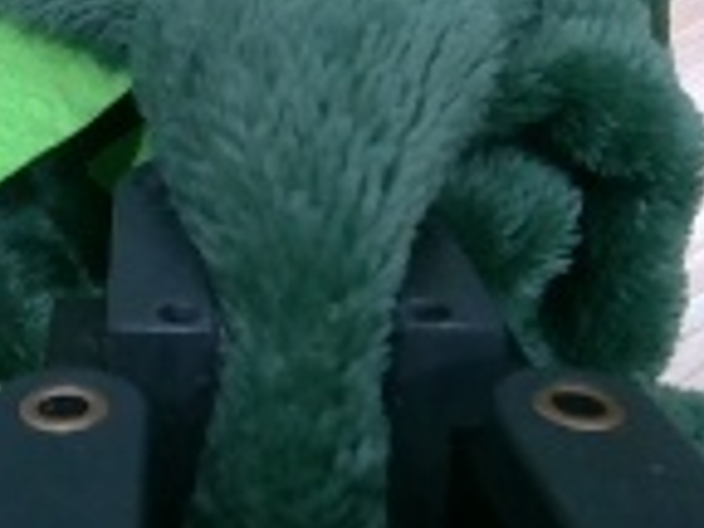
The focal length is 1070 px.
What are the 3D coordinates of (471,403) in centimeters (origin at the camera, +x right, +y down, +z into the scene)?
(0.8, 1.0, 8.1)

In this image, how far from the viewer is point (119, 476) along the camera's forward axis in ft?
0.21

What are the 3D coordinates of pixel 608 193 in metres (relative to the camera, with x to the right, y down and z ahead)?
(0.023, -0.007, 0.105)

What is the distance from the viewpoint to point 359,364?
0.07m

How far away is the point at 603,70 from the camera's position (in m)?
0.10

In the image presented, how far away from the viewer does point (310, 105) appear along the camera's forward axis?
7.7cm

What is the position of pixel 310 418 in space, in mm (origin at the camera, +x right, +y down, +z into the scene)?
(-3, 10, 74)

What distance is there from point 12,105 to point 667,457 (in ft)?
0.19

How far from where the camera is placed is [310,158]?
0.08m

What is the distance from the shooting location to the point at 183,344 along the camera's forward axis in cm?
7.4

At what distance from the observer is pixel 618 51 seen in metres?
0.10

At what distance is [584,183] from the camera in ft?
0.34

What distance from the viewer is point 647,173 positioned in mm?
103
